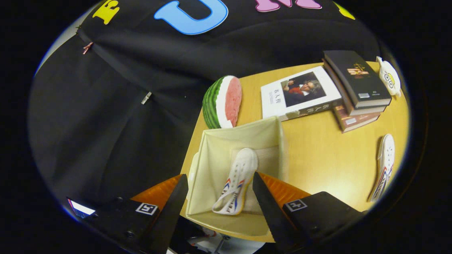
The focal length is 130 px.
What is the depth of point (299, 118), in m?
0.378
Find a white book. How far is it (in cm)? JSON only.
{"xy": [300, 94], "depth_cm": 35.3}
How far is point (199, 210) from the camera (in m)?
0.271
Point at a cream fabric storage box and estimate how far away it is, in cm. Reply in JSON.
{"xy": [216, 142], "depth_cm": 37.6}
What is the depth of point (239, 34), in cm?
48.8
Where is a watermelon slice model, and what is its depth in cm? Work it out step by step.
Pixel: (222, 102)
Endpoints: (202, 102), (240, 102)
Size in the image = 240 − 202 = 38 px
Actual size ≈ 14.8 cm
Distance = focal length × actual size / size in the image = 130 × 14.8 / 38 = 50.6 cm
